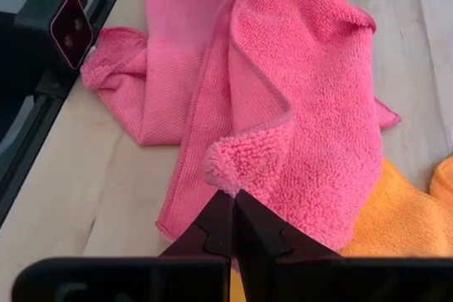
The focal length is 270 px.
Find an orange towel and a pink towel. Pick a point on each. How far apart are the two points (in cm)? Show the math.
Orange towel: at (413, 223), depth ~ 19.0 cm
Pink towel: at (242, 84), depth ~ 17.9 cm
Gap in the image plane ~ 15.5 cm
Depth gap = 19.0 - 17.9 = 1.1 cm
Distance = sqrt(gap in the image plane**2 + depth gap**2) = sqrt(15.5**2 + 1.1**2) = 15.5 cm
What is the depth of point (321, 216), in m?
0.148
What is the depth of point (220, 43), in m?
0.217
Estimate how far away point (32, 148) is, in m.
0.197
